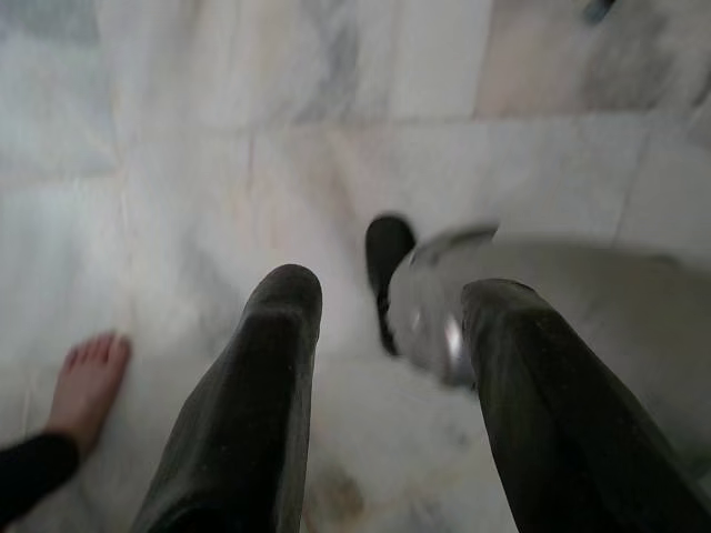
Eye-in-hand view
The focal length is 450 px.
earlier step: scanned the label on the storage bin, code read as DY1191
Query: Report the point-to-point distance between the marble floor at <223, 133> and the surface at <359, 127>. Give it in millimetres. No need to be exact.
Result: 185 mm
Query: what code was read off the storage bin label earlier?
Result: it was DY1191
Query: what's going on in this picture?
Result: a view looking down past two dark gripper fingers at a pale marble-like tiled floor, with a bare foot on the left and a blurry grey object and a dark shoe-like thing on the right.
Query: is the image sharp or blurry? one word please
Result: blurry
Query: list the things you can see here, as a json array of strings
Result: ["tiled stone floor", "bare foot", "dark shoe", "two dark gripper fingers", "blurry pale grey object"]
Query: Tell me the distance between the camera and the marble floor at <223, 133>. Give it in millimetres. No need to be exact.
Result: 610 mm
